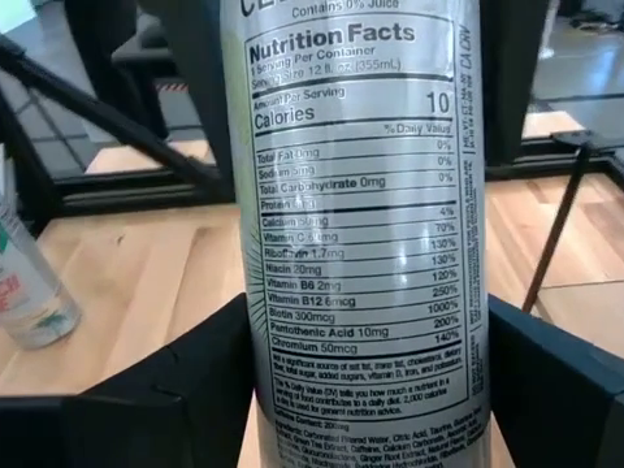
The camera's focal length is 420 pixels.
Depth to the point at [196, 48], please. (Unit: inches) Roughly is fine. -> ~4 in.
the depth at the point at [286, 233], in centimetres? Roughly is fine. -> ~8 cm.
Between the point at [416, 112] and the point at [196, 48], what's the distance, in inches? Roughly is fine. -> ~2 in.
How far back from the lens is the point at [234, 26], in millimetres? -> ~83 mm.
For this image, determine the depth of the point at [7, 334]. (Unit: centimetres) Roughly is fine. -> ~41 cm.
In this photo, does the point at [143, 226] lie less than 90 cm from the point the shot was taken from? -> Yes.
